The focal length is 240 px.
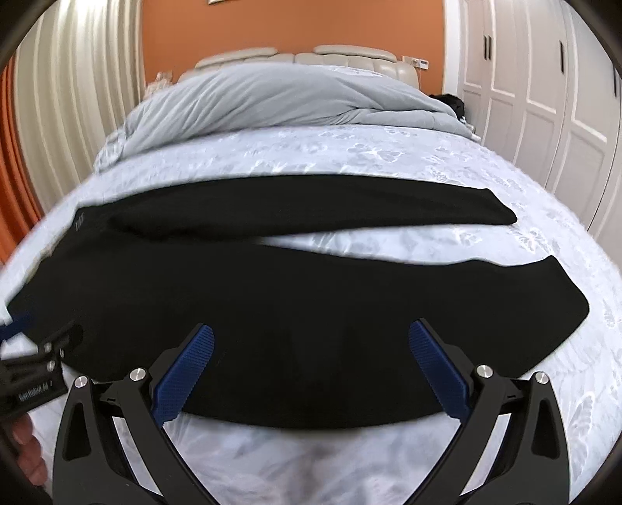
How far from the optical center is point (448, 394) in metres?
0.068

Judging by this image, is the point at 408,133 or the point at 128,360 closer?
the point at 128,360

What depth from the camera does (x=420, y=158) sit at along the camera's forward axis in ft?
1.733

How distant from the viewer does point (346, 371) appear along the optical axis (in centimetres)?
15.3

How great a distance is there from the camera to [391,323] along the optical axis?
0.181 m

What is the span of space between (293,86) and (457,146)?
2.055 feet

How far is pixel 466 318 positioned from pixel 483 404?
0.518 feet

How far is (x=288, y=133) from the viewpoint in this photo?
2.318 ft

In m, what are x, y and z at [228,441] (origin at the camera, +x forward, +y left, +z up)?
(0.116, 0.054, -0.126)

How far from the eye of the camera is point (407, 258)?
0.248 metres

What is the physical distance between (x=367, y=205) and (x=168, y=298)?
266mm

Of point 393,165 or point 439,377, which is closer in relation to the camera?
point 439,377

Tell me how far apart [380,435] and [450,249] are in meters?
0.225

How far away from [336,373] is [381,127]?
90.3 cm

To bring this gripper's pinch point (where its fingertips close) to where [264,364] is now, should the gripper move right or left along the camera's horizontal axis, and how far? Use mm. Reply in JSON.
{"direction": "left", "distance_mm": 34}

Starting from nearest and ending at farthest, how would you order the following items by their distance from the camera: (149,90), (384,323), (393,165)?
(384,323) < (393,165) < (149,90)

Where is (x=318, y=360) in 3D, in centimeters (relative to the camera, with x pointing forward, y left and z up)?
(16.1, -0.7, -7.8)

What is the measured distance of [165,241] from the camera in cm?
26.4

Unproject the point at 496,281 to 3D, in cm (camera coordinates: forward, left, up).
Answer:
(20.3, -20.5, -3.1)

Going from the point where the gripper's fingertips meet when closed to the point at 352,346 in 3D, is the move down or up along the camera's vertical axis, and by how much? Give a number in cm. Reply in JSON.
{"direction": "down", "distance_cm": 3.4}

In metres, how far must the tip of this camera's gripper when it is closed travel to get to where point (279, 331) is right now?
0.061

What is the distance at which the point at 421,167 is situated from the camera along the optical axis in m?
0.471

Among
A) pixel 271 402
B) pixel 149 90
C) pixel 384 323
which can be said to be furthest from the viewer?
pixel 149 90

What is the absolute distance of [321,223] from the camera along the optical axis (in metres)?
0.285

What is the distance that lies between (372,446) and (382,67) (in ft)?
6.328

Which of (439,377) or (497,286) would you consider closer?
(439,377)

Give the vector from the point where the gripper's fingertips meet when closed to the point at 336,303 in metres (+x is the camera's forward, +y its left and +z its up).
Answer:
(0.069, -0.021, -0.007)
